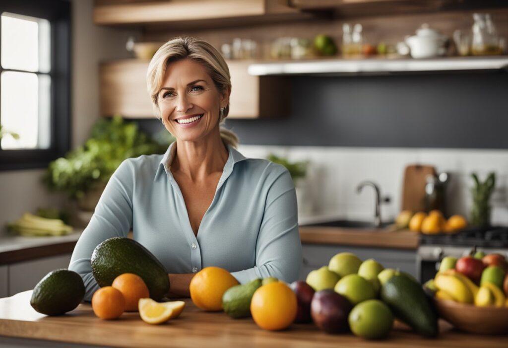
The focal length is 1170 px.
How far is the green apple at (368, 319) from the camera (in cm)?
192.1
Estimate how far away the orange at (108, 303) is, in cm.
205.4
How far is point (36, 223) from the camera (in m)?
4.204
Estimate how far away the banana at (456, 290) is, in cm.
199.6
